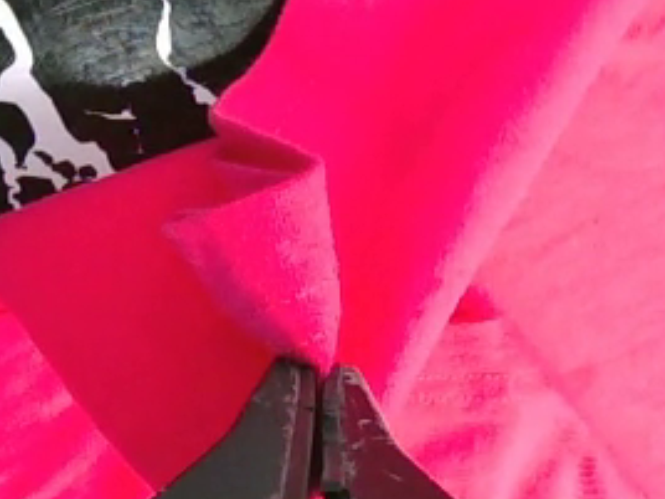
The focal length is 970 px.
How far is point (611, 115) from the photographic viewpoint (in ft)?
0.936

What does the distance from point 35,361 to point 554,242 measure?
0.492 feet

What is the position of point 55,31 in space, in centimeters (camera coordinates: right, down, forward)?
(-6.3, -5.0, 22.0)

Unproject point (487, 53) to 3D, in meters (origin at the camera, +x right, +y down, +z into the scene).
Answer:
(0.039, -0.049, 0.244)

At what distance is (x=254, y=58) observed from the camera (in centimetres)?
24.0

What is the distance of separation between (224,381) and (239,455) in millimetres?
61

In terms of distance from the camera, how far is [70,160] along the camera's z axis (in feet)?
0.743

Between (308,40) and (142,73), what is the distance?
42mm

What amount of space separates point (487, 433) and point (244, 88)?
11.9 centimetres

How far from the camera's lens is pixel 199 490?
9.3 cm

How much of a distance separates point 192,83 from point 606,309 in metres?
0.147

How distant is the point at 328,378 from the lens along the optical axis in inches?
5.36

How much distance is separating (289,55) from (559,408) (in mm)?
129

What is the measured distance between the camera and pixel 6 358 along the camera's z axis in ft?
0.736

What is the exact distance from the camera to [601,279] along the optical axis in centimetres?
29.6

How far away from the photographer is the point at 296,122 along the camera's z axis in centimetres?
24.0

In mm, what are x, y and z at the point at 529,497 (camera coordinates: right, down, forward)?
(58, 74, 285)

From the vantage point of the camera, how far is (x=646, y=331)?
0.307 metres
